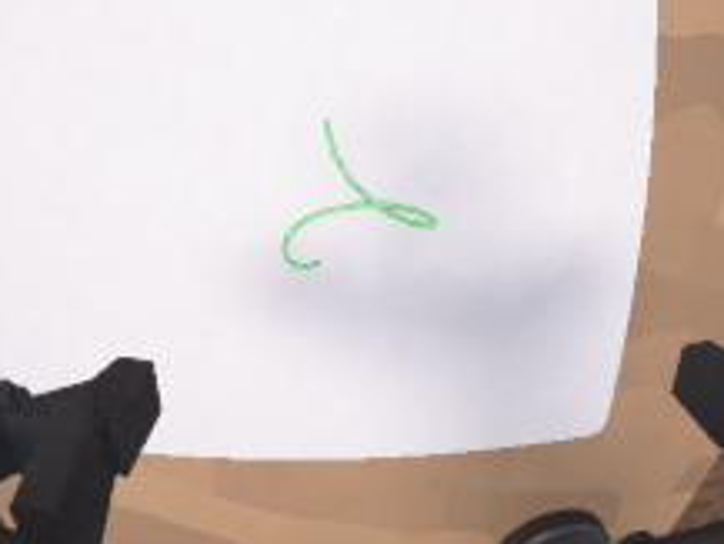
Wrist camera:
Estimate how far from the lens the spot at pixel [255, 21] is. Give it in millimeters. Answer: Its depth is about 248 millimeters.
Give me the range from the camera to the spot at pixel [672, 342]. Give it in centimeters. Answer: Roughly 33.0 centimeters.
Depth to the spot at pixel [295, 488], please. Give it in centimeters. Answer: About 35.0 centimeters from the camera.
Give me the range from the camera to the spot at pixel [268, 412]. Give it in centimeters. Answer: About 32.6 centimeters.
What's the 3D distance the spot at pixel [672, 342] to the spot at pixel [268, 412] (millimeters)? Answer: Roughly 254 millimeters in a straight line.
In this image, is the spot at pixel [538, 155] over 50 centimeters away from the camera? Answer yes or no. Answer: no
